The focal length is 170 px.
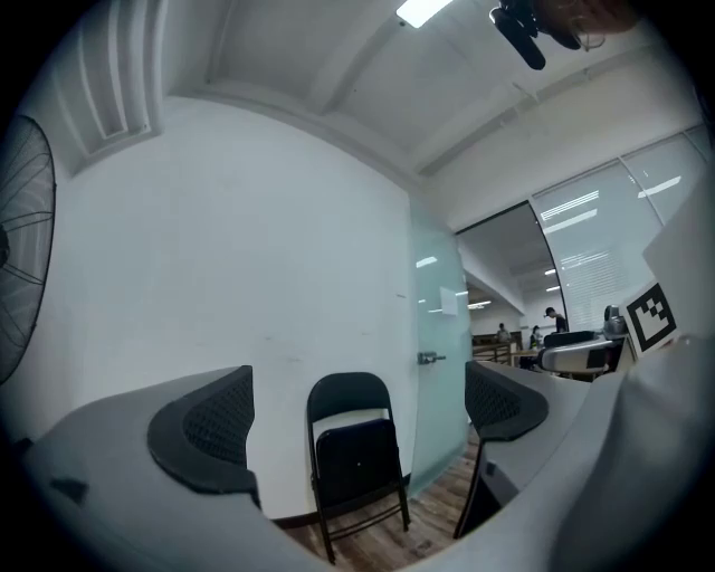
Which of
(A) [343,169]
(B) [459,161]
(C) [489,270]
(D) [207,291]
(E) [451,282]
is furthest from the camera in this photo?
(C) [489,270]

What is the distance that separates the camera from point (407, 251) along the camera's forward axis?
1319 mm

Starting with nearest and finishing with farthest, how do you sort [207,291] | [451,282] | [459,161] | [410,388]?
[207,291], [410,388], [451,282], [459,161]

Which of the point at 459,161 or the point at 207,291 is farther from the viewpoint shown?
the point at 459,161

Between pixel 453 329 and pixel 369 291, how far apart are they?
2.744 feet

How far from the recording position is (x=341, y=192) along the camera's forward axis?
1.079 meters

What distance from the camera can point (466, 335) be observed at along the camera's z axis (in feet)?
4.626

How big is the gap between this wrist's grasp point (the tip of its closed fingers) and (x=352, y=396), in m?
0.786

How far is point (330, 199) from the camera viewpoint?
1.008 m

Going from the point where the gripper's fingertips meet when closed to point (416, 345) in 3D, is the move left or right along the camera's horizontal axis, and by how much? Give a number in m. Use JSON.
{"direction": "right", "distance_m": 0.369}

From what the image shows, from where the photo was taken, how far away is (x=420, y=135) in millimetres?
1746

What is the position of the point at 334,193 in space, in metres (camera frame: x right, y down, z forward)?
(-0.186, -0.618, 1.044)

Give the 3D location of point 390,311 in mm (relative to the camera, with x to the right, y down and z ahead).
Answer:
(180, 163, 1066)

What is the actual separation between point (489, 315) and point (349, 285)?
21.511ft

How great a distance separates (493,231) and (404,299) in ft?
7.868

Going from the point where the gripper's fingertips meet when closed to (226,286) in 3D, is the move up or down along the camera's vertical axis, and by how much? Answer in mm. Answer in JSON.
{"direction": "up", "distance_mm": 50}

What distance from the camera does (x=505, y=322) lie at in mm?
4774

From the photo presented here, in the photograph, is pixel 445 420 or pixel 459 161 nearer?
pixel 445 420

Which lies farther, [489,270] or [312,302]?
[489,270]

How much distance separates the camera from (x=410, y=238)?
1.391 m

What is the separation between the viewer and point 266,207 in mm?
763

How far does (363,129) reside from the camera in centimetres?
166.7

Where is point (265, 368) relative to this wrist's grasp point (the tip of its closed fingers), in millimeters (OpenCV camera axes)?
(-410, 288, 494)

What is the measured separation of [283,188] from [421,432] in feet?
5.775

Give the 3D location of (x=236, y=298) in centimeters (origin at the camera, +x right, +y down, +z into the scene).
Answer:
(-52.5, 5.4, 60.8)

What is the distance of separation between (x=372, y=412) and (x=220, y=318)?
2.798ft

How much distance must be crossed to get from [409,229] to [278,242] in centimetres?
109.1
